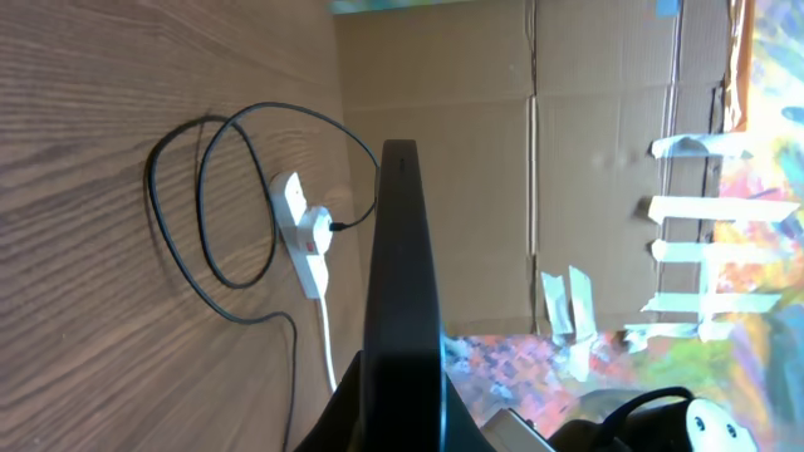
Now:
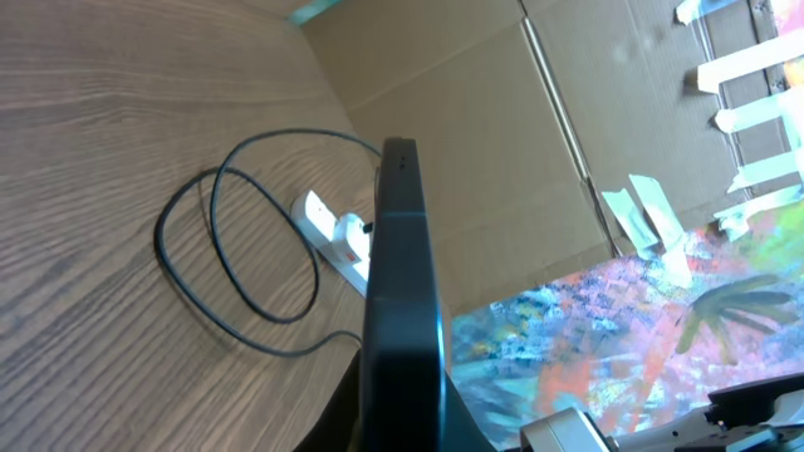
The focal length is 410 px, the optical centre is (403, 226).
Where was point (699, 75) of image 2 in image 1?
[651, 204]
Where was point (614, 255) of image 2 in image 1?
[533, 331]
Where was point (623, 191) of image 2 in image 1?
[559, 278]
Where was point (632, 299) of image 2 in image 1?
[533, 376]
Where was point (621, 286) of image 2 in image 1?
[528, 361]
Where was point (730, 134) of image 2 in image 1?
[658, 263]
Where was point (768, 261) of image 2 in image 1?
[651, 381]
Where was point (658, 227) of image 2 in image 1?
[577, 320]
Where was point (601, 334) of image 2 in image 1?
[495, 399]
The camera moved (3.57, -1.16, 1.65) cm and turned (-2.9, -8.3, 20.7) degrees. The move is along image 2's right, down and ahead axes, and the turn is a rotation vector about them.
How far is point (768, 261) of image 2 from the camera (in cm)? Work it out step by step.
Match in image 1: (651, 381)
Lens distortion: small
Corrected for the turn = (651, 381) rotated by (2.9, 8.3, -20.7) degrees = (777, 256)
Parallax in x = 777 - 768 = 9 px, too small to triangulate
Estimated depth ≈ 95.1 cm
